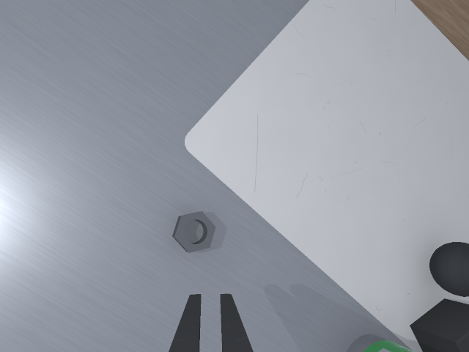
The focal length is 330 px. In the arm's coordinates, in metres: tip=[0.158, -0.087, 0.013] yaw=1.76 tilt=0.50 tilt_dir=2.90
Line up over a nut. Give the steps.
Nut: pixel (206, 232)
Spot straight below the gripper: (187, 275)
Offset right in the picture ~ 0.012 m
Offset up in the picture ~ 0.030 m
Picture right, in the arm's axes = (cos(yaw), sin(yaw)) = (cos(1.76), sin(1.76)) = (-0.188, 0.982)
Picture up, in the arm's axes = (-sin(yaw), cos(yaw)) = (-0.982, -0.188)
Move = offset right * picture right + offset up * picture up = 0.012 * (-0.188, 0.982) + 0.030 * (-0.982, -0.188) = (-0.032, 0.006) m
Target = tip + move = (0.158, -0.087) + (-0.032, 0.006) = (0.126, -0.081) m
Length of the move = sqrt((-0.032)**2 + 0.006**2) = 0.033 m
Lined up before moving (within 0.02 m)? 0.033 >= 0.02, so no
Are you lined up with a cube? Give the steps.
Cube: pixel (459, 329)
Spot straight below the gripper: (187, 275)
Offset right in the picture ~ 0.197 m
Offset up in the picture ~ -0.042 m
Picture right, in the arm's axes = (cos(yaw), sin(yaw)) = (cos(1.76), sin(1.76)) = (-0.188, 0.982)
Picture up, in the arm's axes = (-sin(yaw), cos(yaw)) = (-0.982, -0.188)
Move = offset right * picture right + offset up * picture up = 0.197 * (-0.188, 0.982) + (-0.042) * (-0.982, -0.188) = (0.004, 0.201) m
Target = tip + move = (0.158, -0.087) + (0.004, 0.201) = (0.162, 0.114) m
Length of the move = sqrt(0.004**2 + 0.201**2) = 0.201 m
Lined up (within 0.02 m)? 0.201 >= 0.02, so no
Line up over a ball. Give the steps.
Ball: pixel (462, 269)
Spot straight below the gripper: (187, 275)
Offset right in the picture ~ 0.204 m
Offset up in the picture ~ 0.001 m
Picture right, in the arm's axes = (cos(yaw), sin(yaw)) = (cos(1.76), sin(1.76)) = (-0.188, 0.982)
Picture up, in the arm's axes = (-sin(yaw), cos(yaw)) = (-0.982, -0.188)
Move = offset right * picture right + offset up * picture up = 0.204 * (-0.188, 0.982) + 0.001 * (-0.982, -0.188) = (-0.039, 0.200) m
Target = tip + move = (0.158, -0.087) + (-0.039, 0.200) = (0.119, 0.113) m
Length of the move = sqrt((-0.039)**2 + 0.200**2) = 0.204 m
Lined up before moving (within 0.02 m)? 0.204 >= 0.02, so no
